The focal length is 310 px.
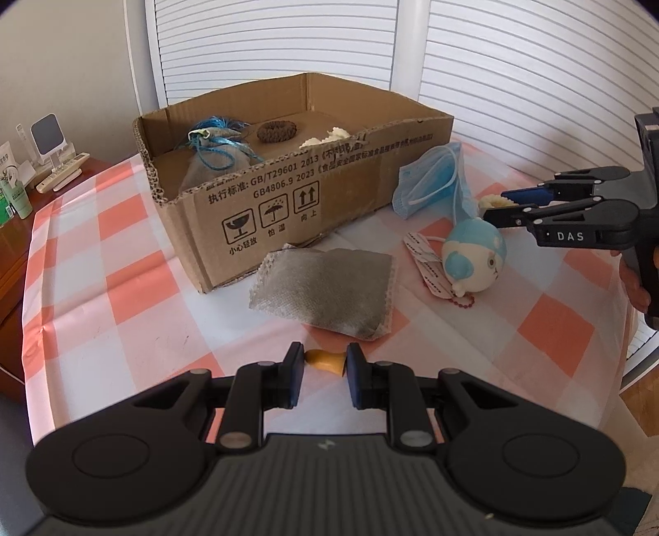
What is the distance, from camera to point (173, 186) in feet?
0.872

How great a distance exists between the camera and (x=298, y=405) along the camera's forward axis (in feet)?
0.500

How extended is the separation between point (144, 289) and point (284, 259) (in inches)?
4.27

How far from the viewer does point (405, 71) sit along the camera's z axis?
408 mm

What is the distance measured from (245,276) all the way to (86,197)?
0.271 metres

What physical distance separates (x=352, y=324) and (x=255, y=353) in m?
0.059

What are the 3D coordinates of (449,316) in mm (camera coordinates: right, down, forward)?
(82, 26, 189)

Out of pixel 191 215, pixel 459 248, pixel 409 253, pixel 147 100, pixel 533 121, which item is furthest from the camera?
pixel 147 100

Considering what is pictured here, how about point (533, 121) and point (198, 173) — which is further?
point (533, 121)

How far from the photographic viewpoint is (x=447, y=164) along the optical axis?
239 mm

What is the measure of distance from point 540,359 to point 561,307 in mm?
59

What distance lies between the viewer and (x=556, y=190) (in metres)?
0.214

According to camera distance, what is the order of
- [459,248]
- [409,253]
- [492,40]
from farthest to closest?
[492,40] > [409,253] > [459,248]

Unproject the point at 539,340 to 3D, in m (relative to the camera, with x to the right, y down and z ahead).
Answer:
(0.149, 0.044, 0.173)

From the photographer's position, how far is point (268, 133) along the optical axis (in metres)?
0.315

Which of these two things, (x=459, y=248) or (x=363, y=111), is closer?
(x=459, y=248)

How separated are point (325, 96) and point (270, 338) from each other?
0.345 metres

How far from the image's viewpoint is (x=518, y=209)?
0.207 metres

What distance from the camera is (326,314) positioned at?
17.7 centimetres

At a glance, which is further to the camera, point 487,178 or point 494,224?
point 487,178

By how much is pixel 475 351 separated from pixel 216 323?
163 mm

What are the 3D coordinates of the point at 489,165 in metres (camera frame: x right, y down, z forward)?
(0.207, -0.141, 0.329)

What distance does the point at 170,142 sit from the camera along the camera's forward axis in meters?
0.319
